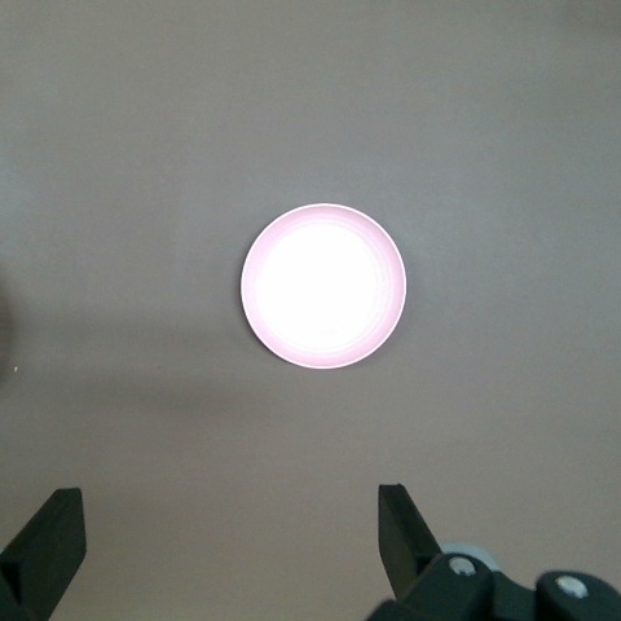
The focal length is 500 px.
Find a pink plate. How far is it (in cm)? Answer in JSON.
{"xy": [322, 277], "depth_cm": 61.2}
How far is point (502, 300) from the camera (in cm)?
62.3
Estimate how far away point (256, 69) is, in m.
0.60
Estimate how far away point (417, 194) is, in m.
0.61
